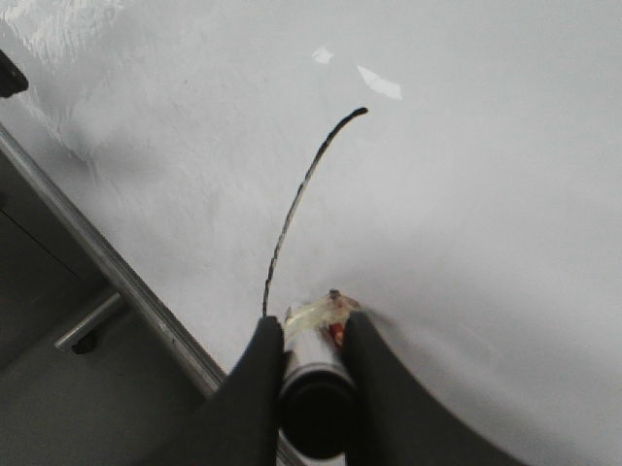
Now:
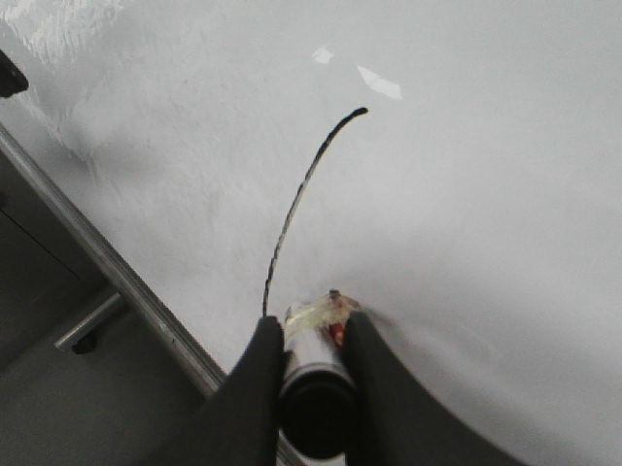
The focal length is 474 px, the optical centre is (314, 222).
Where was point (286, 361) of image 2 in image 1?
on the gripper
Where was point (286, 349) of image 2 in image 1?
on the gripper
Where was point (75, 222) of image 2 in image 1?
moved
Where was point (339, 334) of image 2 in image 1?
on the gripper
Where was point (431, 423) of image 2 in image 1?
on the gripper
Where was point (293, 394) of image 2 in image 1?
on the gripper
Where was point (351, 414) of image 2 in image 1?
on the gripper
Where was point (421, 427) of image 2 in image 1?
on the gripper
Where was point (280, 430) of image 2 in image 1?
on the gripper
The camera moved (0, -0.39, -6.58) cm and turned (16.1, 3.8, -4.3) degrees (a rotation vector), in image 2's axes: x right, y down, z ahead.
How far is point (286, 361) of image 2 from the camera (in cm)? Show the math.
Same point in image 1: it moves with the camera, so can't triangulate
Depth ≈ 9.3 cm
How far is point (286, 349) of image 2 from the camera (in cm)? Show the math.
Same point in image 1: it moves with the camera, so can't triangulate
Depth ≈ 9.9 cm
